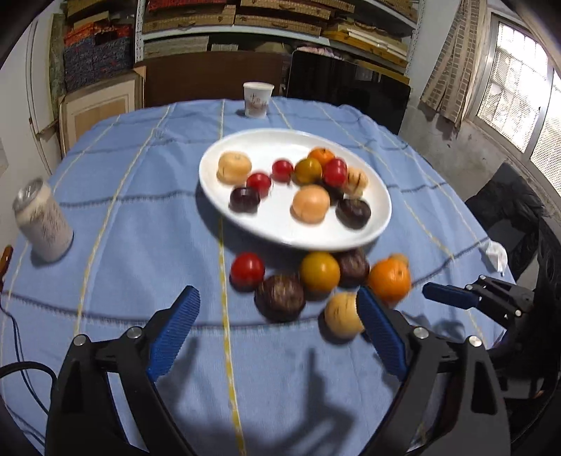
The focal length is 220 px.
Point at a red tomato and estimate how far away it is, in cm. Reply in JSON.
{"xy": [247, 270], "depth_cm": 17.6}
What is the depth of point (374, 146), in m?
0.427
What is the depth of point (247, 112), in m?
0.463
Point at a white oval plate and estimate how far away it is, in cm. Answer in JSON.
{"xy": [242, 144], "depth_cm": 31.7}
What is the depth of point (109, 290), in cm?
15.8
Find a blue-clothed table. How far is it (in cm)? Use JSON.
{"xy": [116, 196], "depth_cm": 23.8}
